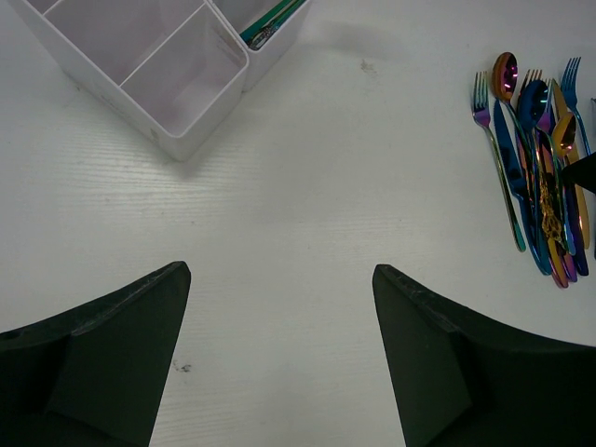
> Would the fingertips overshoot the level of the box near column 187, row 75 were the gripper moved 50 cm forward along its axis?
Yep.
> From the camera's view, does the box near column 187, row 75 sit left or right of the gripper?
left
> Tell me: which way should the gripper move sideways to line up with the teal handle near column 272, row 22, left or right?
left
